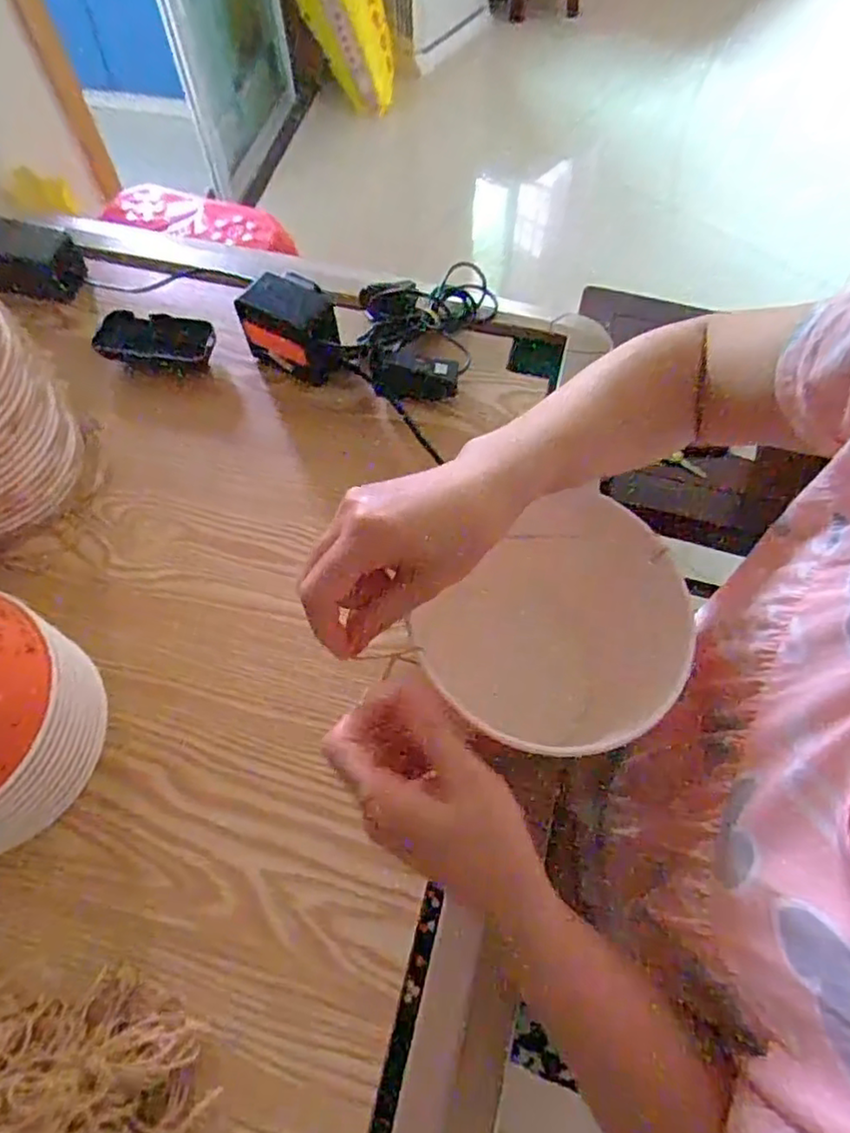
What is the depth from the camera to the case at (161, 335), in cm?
61.5
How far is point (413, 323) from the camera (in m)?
0.60
